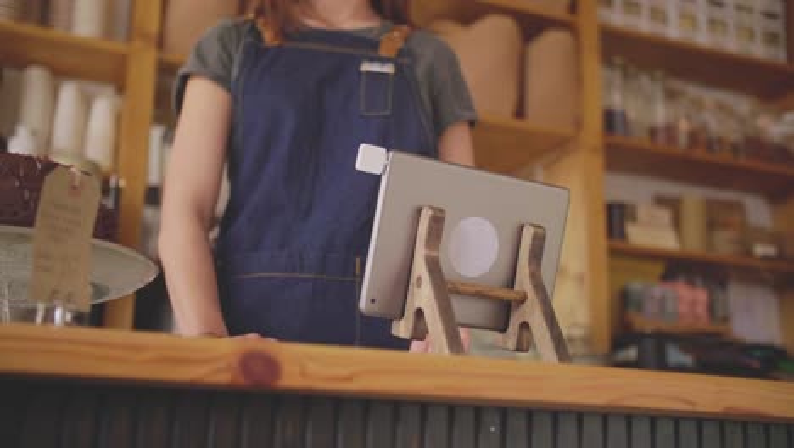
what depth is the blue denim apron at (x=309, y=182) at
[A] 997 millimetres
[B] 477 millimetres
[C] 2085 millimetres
[C] 2085 millimetres
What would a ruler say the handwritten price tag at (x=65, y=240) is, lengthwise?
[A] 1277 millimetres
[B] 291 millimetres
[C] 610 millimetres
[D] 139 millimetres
[D] 139 millimetres
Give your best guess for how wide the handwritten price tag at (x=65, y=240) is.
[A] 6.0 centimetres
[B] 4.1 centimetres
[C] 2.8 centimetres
[A] 6.0 centimetres
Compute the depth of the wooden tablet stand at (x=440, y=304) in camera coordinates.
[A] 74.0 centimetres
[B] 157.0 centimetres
[B] 157.0 centimetres
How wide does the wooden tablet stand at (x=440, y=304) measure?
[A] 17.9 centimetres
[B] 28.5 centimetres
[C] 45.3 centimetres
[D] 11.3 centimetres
[A] 17.9 centimetres
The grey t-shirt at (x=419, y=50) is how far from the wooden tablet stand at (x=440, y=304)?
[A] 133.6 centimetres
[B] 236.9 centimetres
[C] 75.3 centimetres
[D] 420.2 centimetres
[C] 75.3 centimetres
